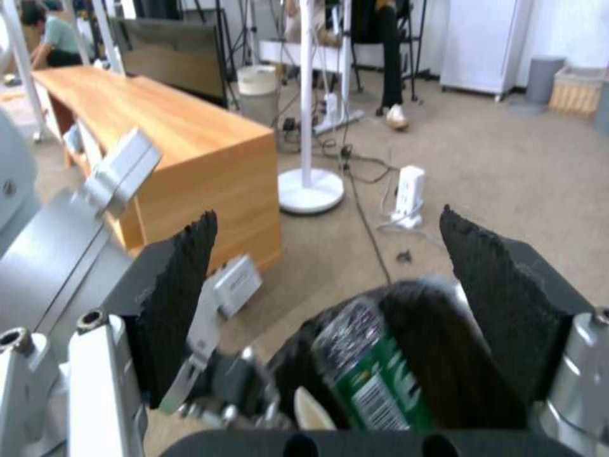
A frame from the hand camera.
Is the camera more than 1.1 metres away from the spot at (495, 33)?
Yes

From the spot at (295, 200), how far is the spot at (351, 28)? Use a full sentence.
The direct distance between the spot at (295, 200) and the spot at (351, 28) works out to 1.28 metres.

distance from camera to the spot at (451, 135)? Use a full sentence.
The camera sees the spot at (451, 135) at a depth of 1.95 metres.

